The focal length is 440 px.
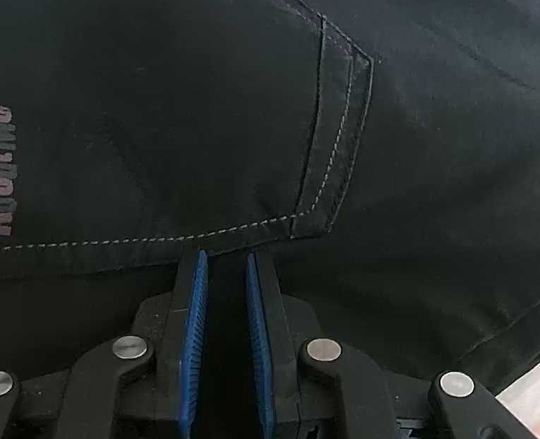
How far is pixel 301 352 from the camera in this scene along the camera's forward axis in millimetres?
82

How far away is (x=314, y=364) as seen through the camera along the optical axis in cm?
7.8

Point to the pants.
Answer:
(166, 121)

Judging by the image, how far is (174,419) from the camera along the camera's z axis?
2.75 inches

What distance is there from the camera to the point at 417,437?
7.1 centimetres

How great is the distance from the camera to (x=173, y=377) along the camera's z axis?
77 mm

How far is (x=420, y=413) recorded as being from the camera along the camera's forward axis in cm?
7.2

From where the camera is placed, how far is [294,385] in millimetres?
77

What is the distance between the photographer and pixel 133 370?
75mm
